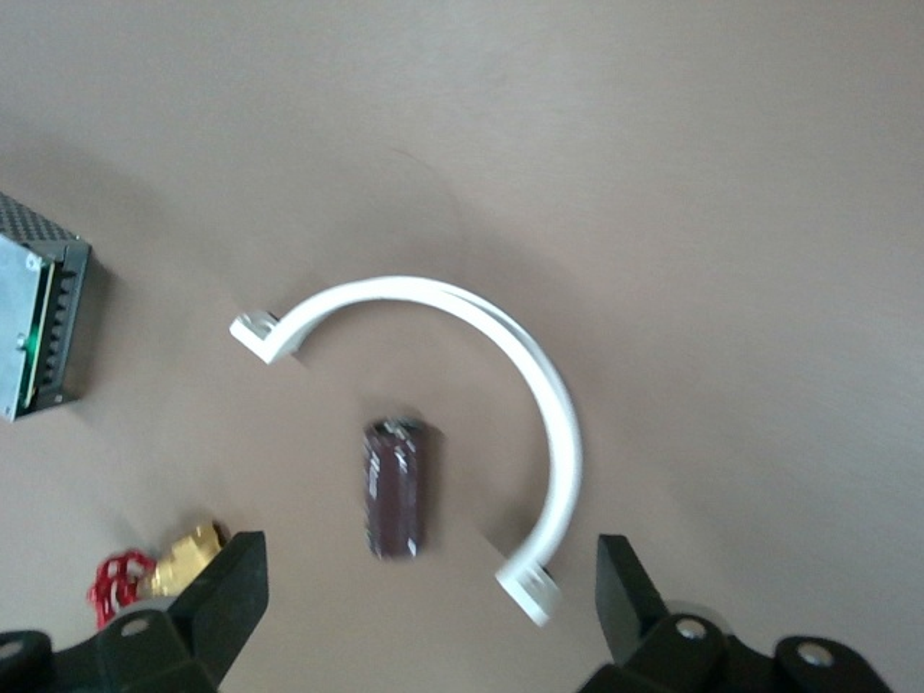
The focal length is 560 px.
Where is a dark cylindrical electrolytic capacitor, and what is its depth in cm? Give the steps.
Location: (393, 487)
Edge pixels: (397, 417), (397, 558)
Apparent size = 558 - 417 = 141 px
Real size ≈ 6.6 cm
Distance from the camera = focal length * real size / apparent size = 560 * 6.6 / 141 = 26.2 cm
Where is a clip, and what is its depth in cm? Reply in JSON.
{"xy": [537, 394], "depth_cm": 23.0}
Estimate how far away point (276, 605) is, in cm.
32.5
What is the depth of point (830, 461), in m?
0.224
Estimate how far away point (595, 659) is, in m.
0.274
